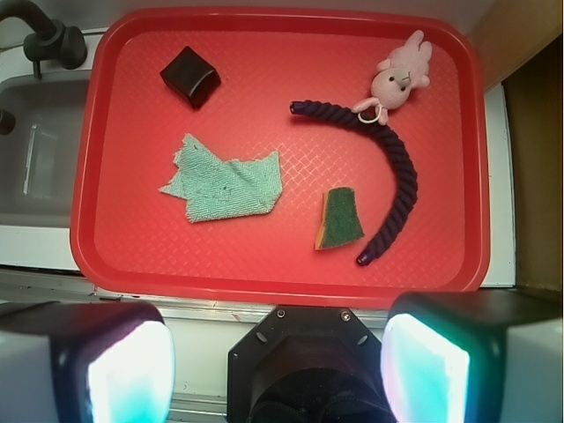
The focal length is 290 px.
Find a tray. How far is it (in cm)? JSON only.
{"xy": [115, 263], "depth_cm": 28.6}
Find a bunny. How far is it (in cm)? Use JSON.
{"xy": [402, 77], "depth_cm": 26.9}
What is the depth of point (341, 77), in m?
0.304
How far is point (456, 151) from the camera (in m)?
0.293
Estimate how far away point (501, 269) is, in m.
0.282
